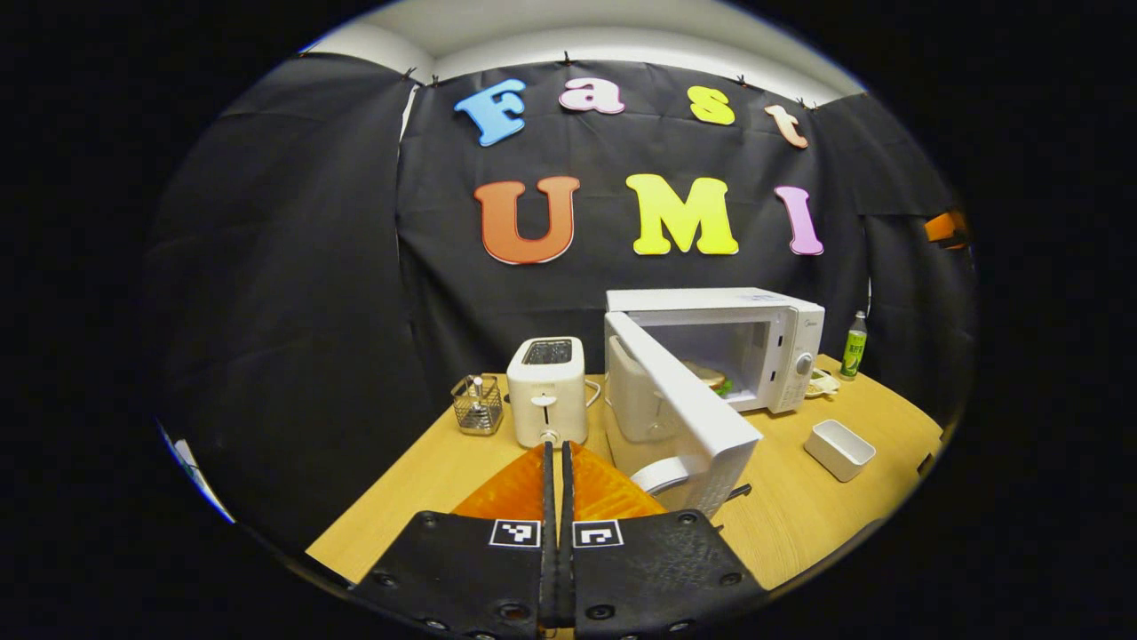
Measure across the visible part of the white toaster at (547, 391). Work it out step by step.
Real size ~ 10.6 cm
Edge pixels: (509, 394), (585, 390)
Size in the image = sqrt((585 - 509)**2 + (394 - 390)**2) = 76 px
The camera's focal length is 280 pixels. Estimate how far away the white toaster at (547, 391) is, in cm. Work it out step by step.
Depth = focal length * real size / size in the image = 280 * 10.6 / 76 = 39.1 cm
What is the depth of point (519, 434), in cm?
40.6
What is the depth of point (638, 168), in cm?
70.0
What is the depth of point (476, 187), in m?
0.705
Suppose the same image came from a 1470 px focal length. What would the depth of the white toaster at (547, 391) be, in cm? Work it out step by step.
Depth = focal length * real size / size in the image = 1470 * 10.6 / 76 = 205.0 cm
